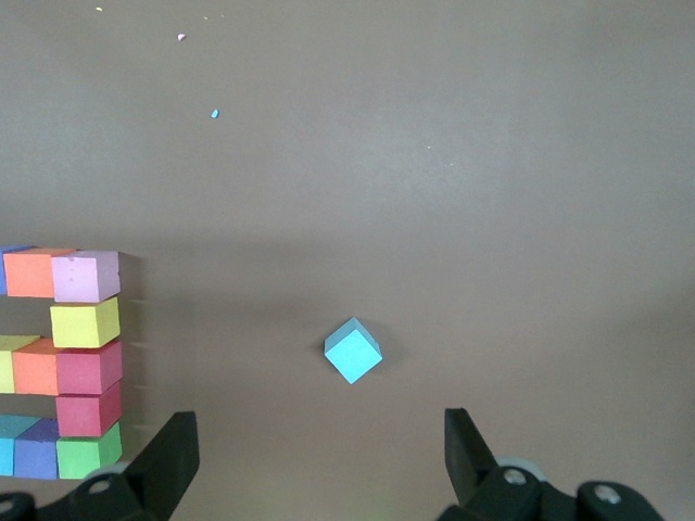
- left or right of the jaws: the light blue block located at 351,347
- right
- Give the depth of the light blue block located at 351,347 relative to the camera. [m]
- 0.583 meters
